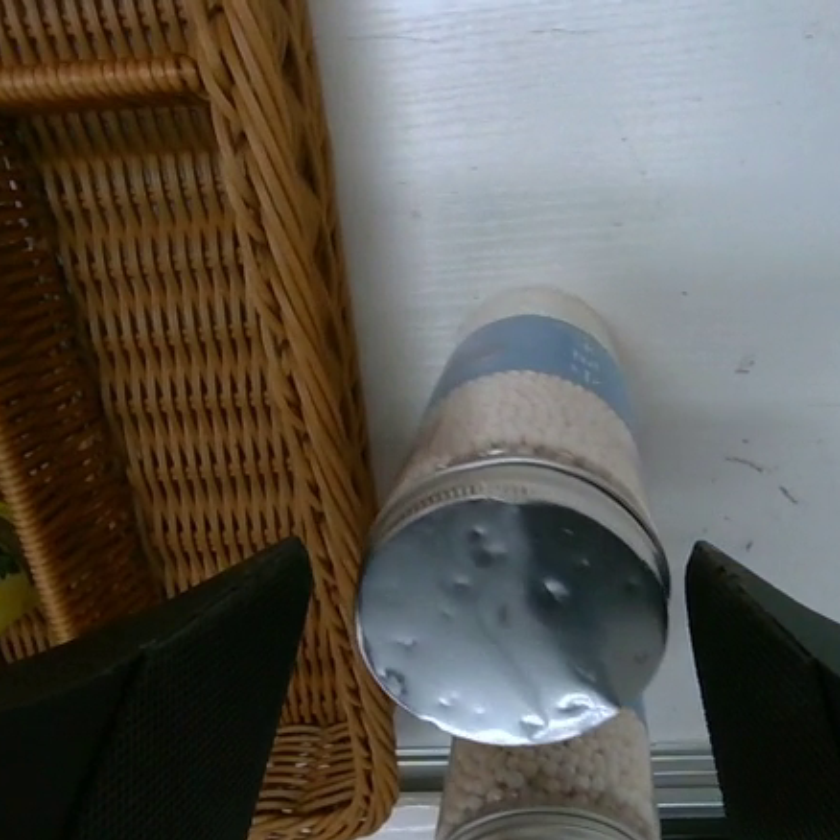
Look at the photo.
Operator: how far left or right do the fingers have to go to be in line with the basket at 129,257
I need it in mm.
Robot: I'd say 129 millimetres to the left.
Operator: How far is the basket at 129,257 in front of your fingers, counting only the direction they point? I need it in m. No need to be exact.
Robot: The basket at 129,257: 0.13 metres.
